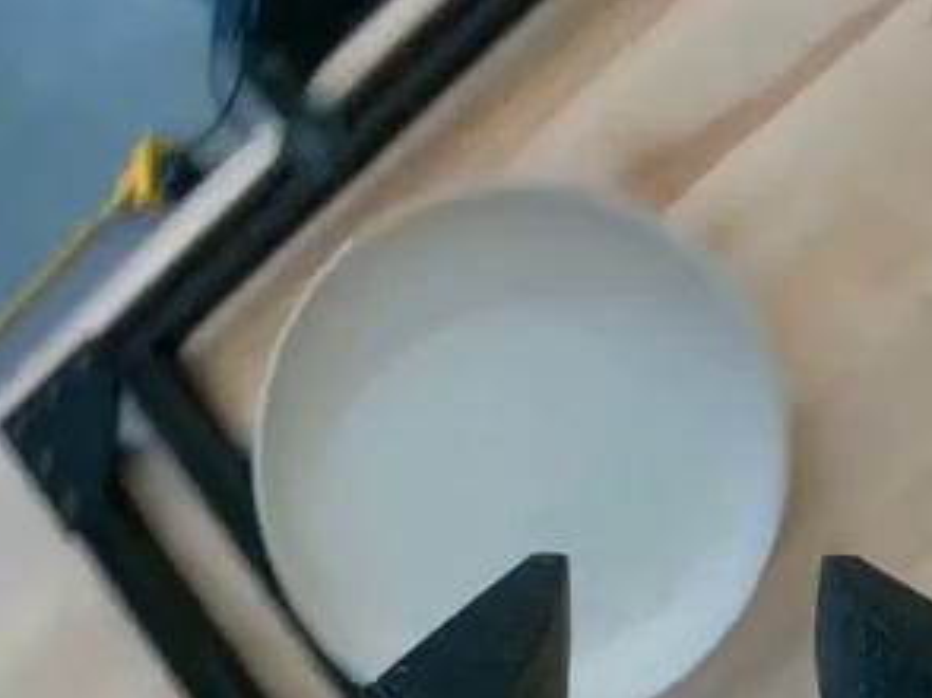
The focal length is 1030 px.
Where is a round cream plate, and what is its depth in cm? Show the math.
Position in the image: (521, 448)
Edge pixels: (263, 388), (782, 508)
Span in pixels = sqrt((782 - 263)**2 + (508 - 388)**2) = 533 px
Actual span ~ 20.2 cm
Depth = focal length * actual span / span in pixels = 1030 * 20.2 / 533 = 39.0 cm
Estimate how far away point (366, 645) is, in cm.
38.6
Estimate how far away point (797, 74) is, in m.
0.377
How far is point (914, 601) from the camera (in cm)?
9.3
